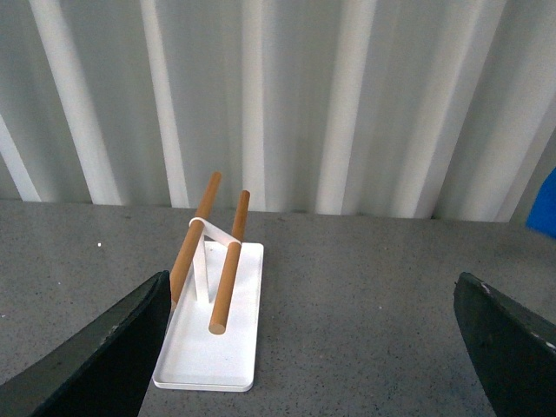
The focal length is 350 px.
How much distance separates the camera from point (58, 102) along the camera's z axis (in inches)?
23.28

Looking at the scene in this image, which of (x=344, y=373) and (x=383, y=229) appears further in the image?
(x=383, y=229)

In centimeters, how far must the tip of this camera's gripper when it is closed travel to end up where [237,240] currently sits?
31.1

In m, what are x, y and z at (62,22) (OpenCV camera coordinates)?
(-0.305, -0.272, 0.489)

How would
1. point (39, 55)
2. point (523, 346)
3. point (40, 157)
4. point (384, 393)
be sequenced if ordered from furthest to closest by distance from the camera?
point (40, 157) > point (39, 55) > point (384, 393) > point (523, 346)

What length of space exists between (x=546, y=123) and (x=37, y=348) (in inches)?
31.76

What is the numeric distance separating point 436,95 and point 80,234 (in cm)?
64.4

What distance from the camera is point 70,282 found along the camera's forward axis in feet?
1.61

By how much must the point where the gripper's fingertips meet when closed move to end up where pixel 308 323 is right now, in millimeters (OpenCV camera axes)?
(32, 121, 347)

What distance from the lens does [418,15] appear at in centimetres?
51.5

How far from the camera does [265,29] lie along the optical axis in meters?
0.48

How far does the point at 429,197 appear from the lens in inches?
26.63

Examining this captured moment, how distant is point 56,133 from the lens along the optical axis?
0.64 meters

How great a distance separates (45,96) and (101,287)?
1.191ft

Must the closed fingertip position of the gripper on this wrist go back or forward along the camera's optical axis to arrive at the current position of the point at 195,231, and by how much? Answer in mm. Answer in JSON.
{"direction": "forward", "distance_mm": 272}

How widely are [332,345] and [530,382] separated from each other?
37.1cm

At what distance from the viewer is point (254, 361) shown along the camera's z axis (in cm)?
39.8

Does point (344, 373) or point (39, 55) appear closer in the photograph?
point (344, 373)

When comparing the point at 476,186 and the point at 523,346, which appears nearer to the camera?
the point at 523,346

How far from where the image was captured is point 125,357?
2.97 inches

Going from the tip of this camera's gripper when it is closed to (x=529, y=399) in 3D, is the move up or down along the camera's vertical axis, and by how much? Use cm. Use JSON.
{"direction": "down", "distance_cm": 1.8}

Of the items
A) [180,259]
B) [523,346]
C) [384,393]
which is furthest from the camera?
[384,393]

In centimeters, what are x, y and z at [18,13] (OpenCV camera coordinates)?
(-39.2, -30.3, 52.1)

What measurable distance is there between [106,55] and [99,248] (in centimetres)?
31.0

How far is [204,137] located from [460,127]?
44.7 cm

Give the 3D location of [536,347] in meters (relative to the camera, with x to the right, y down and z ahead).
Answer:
(0.054, 0.028, 0.071)

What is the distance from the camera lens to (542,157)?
63.2cm
